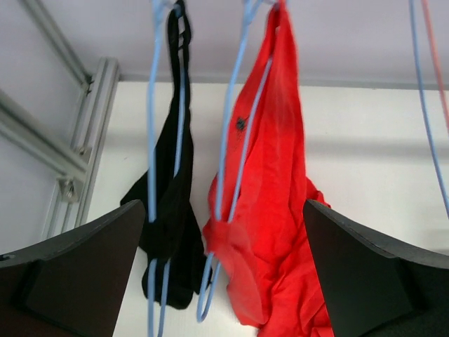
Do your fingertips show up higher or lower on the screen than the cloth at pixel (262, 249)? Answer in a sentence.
In the image, the fingertips appear higher than the cloth at pixel (262, 249).
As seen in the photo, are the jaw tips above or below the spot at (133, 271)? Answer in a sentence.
The jaw tips appear above the spot at (133, 271) in the photo.
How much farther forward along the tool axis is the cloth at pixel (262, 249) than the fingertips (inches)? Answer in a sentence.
Ignoring sideways offset, the cloth at pixel (262, 249) is ahead of the fingertips along the approach axis by 5.2 inches.
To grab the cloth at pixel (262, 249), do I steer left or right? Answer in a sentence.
The cloth at pixel (262, 249) is positioned to the gripper's right.
